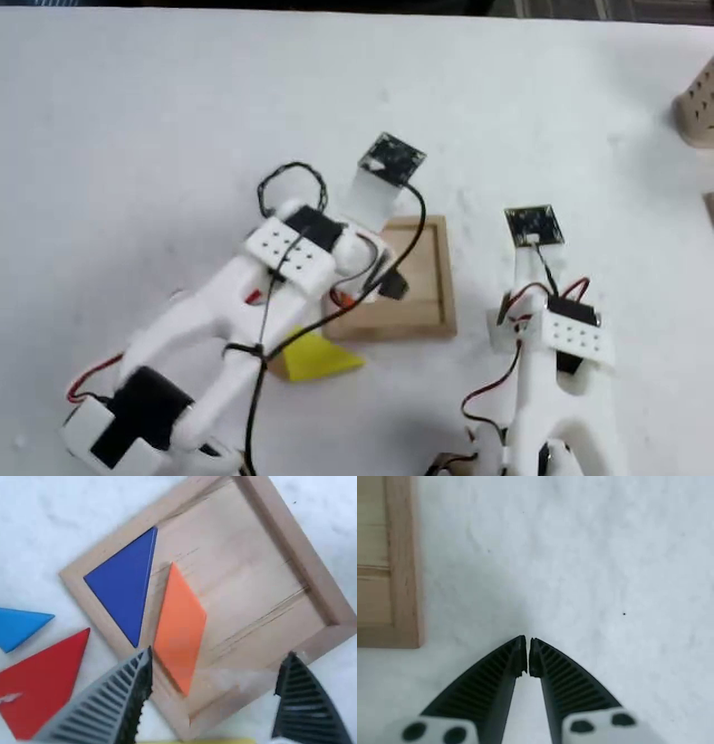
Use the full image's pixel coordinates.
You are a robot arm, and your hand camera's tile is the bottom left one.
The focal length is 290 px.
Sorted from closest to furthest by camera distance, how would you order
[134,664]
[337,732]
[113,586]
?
[337,732], [134,664], [113,586]

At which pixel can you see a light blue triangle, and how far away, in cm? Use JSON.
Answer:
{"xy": [10, 624], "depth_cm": 15.9}

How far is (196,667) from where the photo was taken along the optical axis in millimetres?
169

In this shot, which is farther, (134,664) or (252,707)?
(252,707)

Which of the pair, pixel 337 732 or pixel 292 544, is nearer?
pixel 337 732

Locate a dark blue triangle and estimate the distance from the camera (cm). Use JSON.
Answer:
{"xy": [123, 587], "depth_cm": 15.7}

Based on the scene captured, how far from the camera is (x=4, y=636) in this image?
0.524ft

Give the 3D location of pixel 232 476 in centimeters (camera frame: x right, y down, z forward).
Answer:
(2.9, -7.2, 15.7)

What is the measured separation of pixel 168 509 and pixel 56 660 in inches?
4.10

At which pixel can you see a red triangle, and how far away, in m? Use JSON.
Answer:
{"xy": [38, 686], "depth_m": 0.162}

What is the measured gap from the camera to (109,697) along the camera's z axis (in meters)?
0.095

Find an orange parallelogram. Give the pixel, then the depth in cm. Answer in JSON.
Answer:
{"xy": [180, 626], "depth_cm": 16.4}

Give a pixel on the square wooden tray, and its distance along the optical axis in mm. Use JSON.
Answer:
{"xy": [283, 531], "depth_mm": 158}

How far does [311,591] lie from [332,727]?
95mm

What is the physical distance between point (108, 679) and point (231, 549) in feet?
0.327

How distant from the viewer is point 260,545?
16.2 centimetres

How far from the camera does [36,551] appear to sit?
160 millimetres

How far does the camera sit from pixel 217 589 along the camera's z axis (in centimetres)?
16.4

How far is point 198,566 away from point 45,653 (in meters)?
0.099

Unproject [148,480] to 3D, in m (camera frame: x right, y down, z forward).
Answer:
(-0.017, -0.071, 0.157)

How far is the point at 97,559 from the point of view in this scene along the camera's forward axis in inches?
6.13

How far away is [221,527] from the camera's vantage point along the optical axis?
6.31 inches
